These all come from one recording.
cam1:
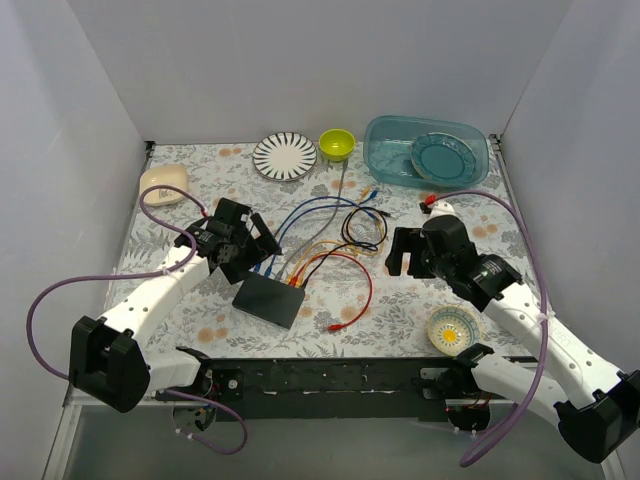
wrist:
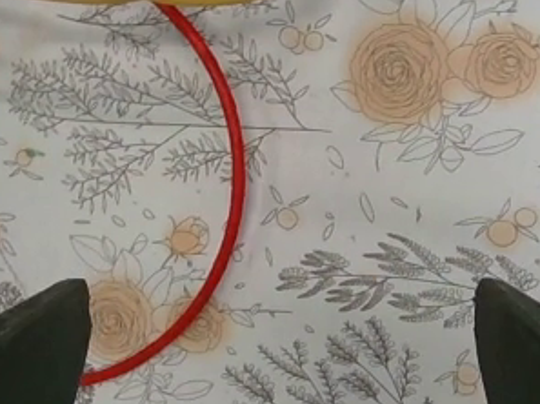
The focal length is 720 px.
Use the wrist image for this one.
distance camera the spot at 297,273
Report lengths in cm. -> Roughly 31.0 centimeters.
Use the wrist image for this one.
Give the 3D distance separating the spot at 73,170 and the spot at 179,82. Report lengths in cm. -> Roughly 6.6 centimeters.
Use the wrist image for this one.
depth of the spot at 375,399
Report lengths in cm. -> Roughly 30.4 centimeters.
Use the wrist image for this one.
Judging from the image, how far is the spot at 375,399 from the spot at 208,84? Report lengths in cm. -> Roughly 15.4 centimeters.
